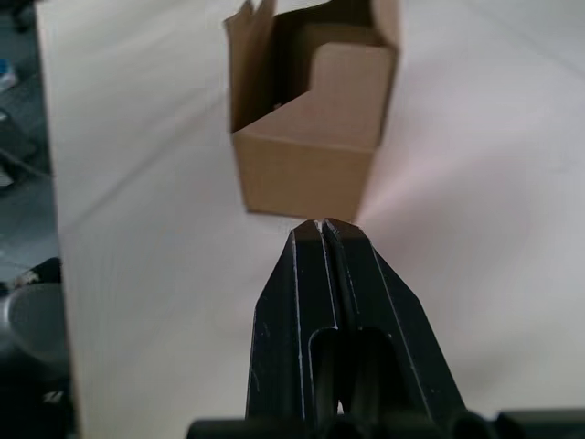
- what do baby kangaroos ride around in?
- they ride in their mother's pouch.
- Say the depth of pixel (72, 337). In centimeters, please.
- Maybe 17.2 centimetres.
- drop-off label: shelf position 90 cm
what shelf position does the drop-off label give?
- 90 cm
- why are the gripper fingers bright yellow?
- they aren't yellow, the gripper fingers are black.
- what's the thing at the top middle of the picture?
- it's an open brown cardboard box.
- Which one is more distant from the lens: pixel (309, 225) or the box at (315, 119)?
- It's the box at (315, 119).
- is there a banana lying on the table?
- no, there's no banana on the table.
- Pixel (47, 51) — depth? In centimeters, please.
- The camera is 32.3 centimetres from pixel (47, 51).
